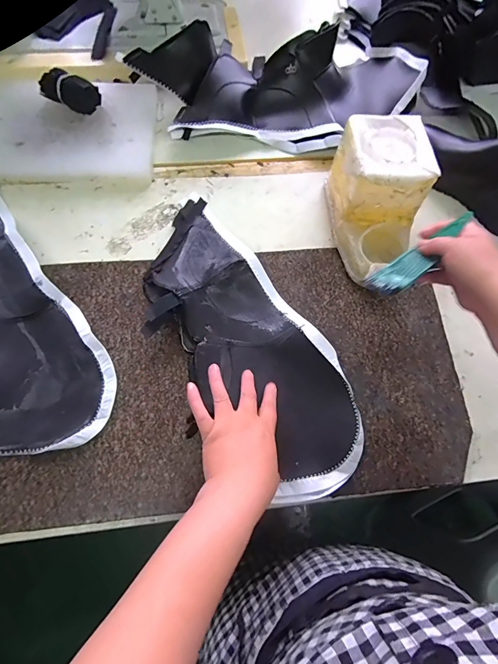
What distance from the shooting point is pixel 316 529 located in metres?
1.057

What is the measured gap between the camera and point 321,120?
59.5 centimetres

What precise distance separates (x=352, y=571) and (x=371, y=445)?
149mm

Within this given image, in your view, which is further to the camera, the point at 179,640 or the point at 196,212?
the point at 196,212

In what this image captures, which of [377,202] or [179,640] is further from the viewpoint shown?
[377,202]

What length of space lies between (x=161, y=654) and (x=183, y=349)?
1.009ft

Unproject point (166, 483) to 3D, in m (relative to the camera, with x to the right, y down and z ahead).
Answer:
(-0.101, 0.186, 0.420)

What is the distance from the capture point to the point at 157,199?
548 mm

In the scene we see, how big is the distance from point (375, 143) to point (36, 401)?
1.799 feet

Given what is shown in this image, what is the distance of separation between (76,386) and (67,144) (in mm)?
397

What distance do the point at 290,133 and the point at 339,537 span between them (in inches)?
42.97

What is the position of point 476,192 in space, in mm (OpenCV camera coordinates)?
(361, -221, 545)

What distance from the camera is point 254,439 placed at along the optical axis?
0.347 m

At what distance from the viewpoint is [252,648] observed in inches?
12.79

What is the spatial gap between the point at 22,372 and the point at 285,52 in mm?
650

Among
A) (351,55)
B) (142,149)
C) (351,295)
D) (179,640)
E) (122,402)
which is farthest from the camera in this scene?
(351,55)

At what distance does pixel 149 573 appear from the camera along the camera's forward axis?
25.9 cm

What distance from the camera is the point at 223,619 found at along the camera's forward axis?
45.9 cm

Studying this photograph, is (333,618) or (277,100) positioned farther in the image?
(277,100)

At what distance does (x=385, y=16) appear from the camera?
2.032 ft

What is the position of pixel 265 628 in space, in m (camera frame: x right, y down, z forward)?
(0.016, 0.288, 0.334)

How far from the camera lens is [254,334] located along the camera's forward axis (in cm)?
46.9

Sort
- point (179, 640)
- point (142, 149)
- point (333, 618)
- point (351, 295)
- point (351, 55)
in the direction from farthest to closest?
point (351, 55) > point (142, 149) > point (351, 295) > point (333, 618) > point (179, 640)
